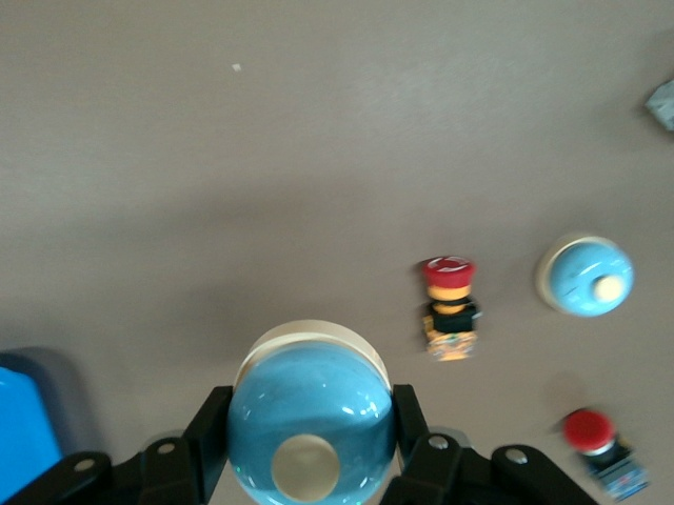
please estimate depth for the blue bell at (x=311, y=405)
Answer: Roughly 12.5 cm.
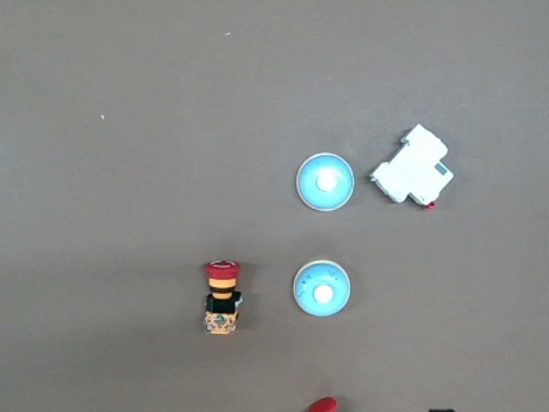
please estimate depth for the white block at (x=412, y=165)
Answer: Roughly 55.9 cm.
